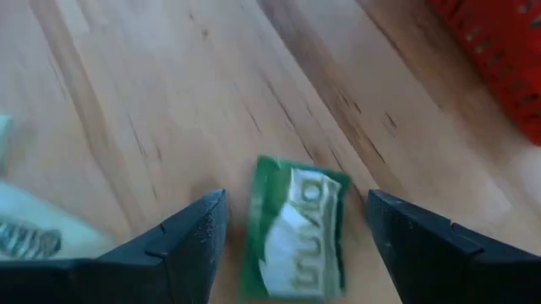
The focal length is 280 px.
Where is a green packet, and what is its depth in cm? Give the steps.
Pixel: (293, 264)
Edge pixels: (248, 226), (341, 231)
Span in pixels = sqrt((341 - 248)^2 + (231 - 226)^2) = 93 px
Physical span ≈ 3.4 cm
Distance from the camera = focal length * physical span / span in pixels = 280 * 3.4 / 93 = 10.2 cm
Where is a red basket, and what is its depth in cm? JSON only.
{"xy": [494, 25], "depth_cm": 9.8}
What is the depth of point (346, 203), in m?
0.109
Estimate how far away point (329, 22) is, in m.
0.130
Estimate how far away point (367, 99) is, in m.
0.121
